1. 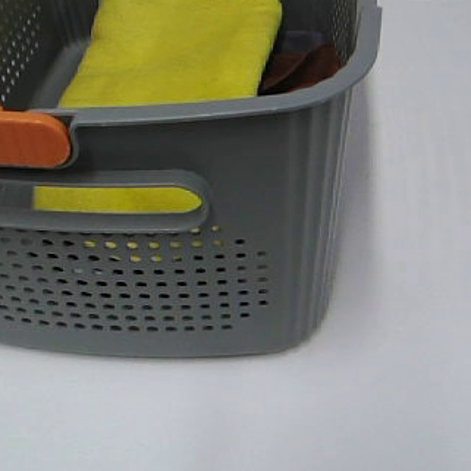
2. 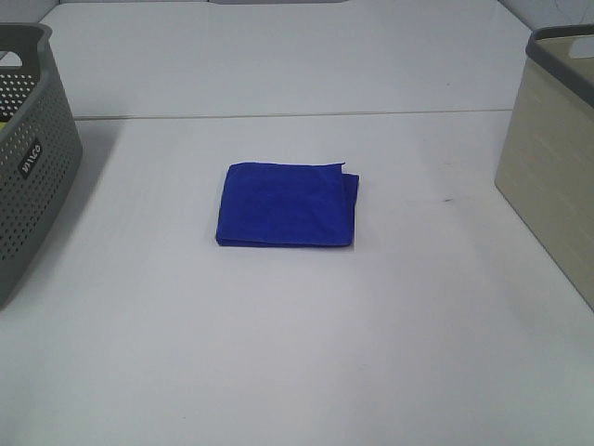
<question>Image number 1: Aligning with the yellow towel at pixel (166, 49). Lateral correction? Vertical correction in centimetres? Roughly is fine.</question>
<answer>Left 5 cm / up 3 cm.</answer>
